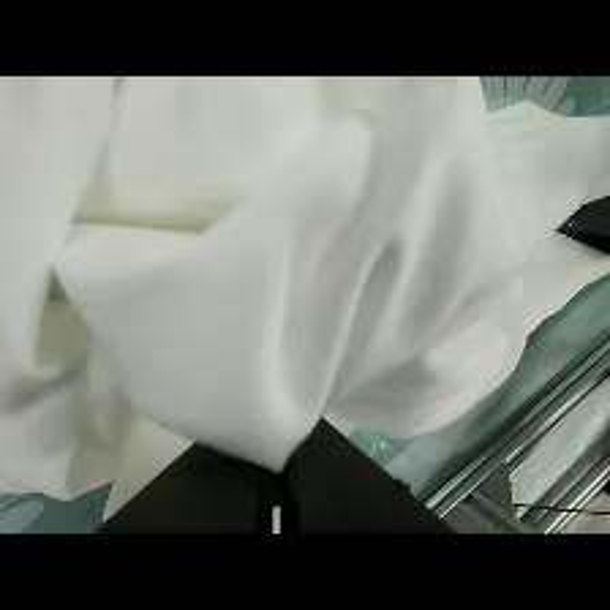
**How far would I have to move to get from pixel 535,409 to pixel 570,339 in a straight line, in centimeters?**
around 5.4 centimetres

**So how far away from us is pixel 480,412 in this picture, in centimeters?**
around 41.1 centimetres

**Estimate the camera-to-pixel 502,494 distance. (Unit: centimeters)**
around 46.2 centimetres

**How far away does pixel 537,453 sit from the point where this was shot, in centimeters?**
around 47.7 centimetres

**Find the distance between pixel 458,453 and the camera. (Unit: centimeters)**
around 41.5 centimetres

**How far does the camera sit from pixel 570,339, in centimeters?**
around 44.6 centimetres

